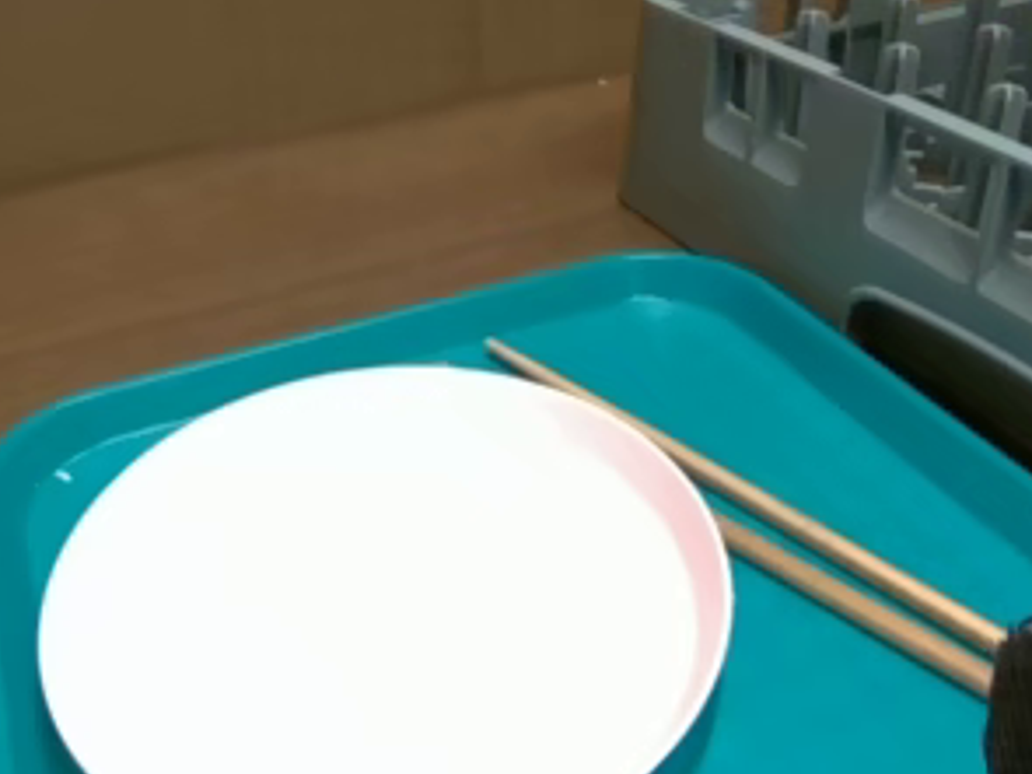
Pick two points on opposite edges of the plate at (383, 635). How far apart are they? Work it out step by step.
True size: about 18.0 cm
Opposite edges: (40, 625), (729, 625)
Apparent size = 729 - 40 = 689 px
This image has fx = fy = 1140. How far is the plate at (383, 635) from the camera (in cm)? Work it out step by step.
Distance = focal length * true size / apparent size = 1140 * 18.0 / 689 = 29.8 cm
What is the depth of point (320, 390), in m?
0.38
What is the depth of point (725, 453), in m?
0.39
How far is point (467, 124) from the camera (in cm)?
64.8
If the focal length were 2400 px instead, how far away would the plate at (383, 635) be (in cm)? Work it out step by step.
Distance = focal length * true size / apparent size = 2400 * 18.0 / 689 = 62.7 cm
